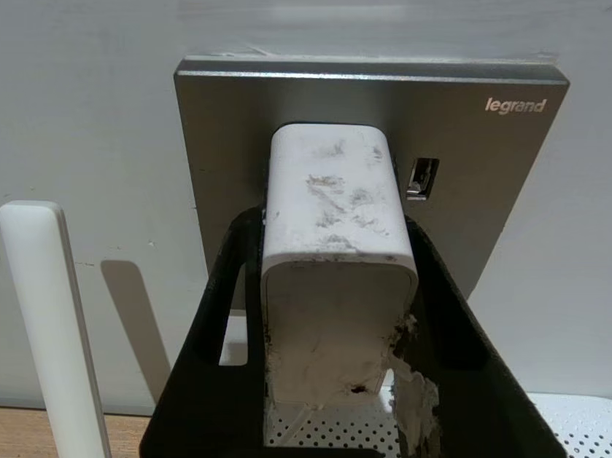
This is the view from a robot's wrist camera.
- dist the surface at (398, 335) to the surface at (604, 8): 81mm
- which nearer the surface at (122, 345) or the adapter: The adapter
- wall socket position in the image: (470, 159)
- the surface at (92, 130) distance from lens: 126mm
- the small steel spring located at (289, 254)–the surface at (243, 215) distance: Not in this picture
